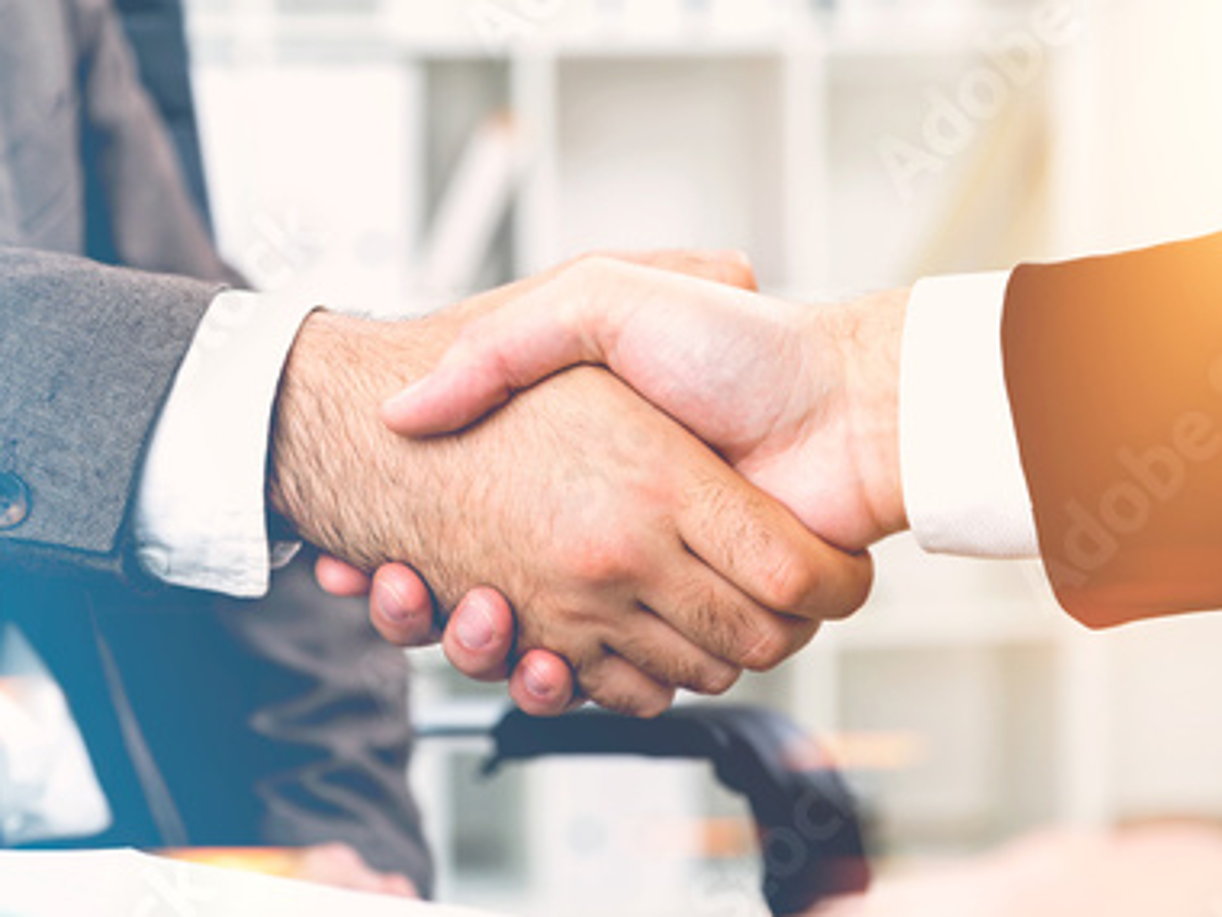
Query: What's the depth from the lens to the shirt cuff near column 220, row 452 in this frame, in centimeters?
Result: 65.7 cm.
